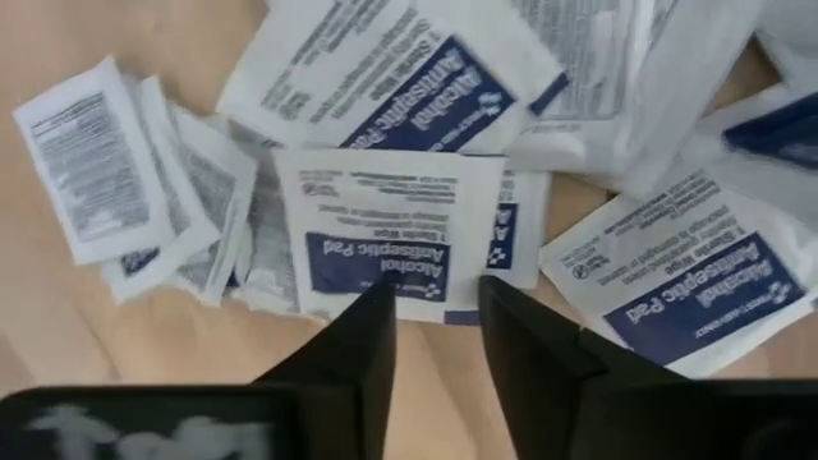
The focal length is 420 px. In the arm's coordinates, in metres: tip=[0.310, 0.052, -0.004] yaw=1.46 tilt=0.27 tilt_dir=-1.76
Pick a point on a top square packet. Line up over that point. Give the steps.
Top square packet: at (422, 300)
Going straight down, the gripper lands at: (446, 298)
Gap right in the image ≈ -0.006 m
Gap up in the image ≈ -0.001 m
Image right, in the arm's axes = (cos(yaw), sin(yaw)) = (cos(1.46), sin(1.46)) = (0.111, 0.994)
Image up, in the arm's axes = (-sin(yaw), cos(yaw)) = (-0.994, 0.111)
Move = gap right · image right + gap up · image up = -0.006 · (0.111, 0.994) + (-0.001) · (-0.994, 0.111) = (0.000, -0.006) m
Target = tip + move = (0.310, 0.052) + (0.000, -0.006) = (0.310, 0.046) m
Distance to move = √(0.000² + (-0.006)²) = 0.006 m
Lined up before the move (within 0.02 m)? 0.006 < 0.02, so yes
